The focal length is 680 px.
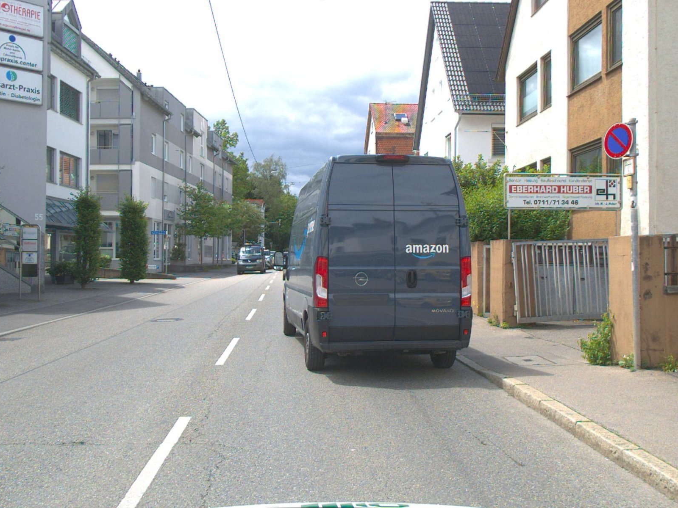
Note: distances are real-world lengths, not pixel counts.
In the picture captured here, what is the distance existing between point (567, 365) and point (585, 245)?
5890 mm

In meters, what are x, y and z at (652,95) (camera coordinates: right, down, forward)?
(6.33, -3.06, 13.99)

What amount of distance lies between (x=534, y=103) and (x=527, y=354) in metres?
12.7

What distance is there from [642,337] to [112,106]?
41.8 meters

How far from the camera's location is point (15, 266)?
875 inches

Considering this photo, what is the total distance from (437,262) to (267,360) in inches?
123

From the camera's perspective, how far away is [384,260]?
27.0 ft

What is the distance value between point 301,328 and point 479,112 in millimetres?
20996

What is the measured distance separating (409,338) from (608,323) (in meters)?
2.75

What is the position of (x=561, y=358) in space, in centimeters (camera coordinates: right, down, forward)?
(316, 142, 984)

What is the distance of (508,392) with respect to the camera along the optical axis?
777 cm

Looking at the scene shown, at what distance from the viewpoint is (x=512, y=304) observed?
13.7 meters

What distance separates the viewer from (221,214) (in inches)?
2059

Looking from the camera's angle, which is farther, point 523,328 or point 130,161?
point 130,161

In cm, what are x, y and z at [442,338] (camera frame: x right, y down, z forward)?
(126, 98, 835)

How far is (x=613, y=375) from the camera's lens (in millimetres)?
7926

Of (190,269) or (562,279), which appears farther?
(190,269)

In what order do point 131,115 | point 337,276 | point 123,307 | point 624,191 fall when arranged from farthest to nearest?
point 131,115 > point 123,307 > point 624,191 > point 337,276

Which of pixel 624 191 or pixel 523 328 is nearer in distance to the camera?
pixel 523 328

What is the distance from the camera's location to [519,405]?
706 cm

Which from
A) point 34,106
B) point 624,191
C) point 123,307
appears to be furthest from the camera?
point 34,106

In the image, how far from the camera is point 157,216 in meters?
48.2

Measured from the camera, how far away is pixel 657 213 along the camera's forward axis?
550 inches
